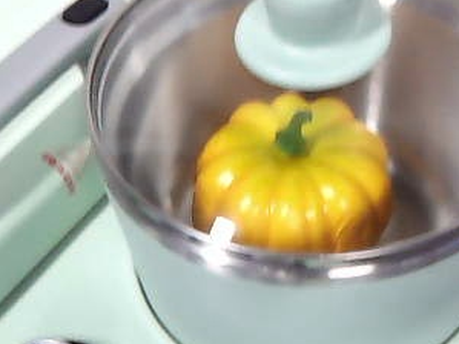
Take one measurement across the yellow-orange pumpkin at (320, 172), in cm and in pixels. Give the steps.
Real span ≈ 7.5 cm
Edges: (197, 172), (390, 172)
Span in the image = 390 - 197 = 193 px
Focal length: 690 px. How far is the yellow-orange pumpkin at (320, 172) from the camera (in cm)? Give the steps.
Distance from the camera = focal length · real span / span in the image = 690 · 7.5 / 193 = 26.8 cm
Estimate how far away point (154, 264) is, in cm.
23.9
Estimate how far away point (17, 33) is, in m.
0.36
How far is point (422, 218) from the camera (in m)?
0.28
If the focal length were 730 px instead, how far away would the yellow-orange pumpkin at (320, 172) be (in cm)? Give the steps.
Distance from the camera = focal length · real span / span in the image = 730 · 7.5 / 193 = 28.4 cm
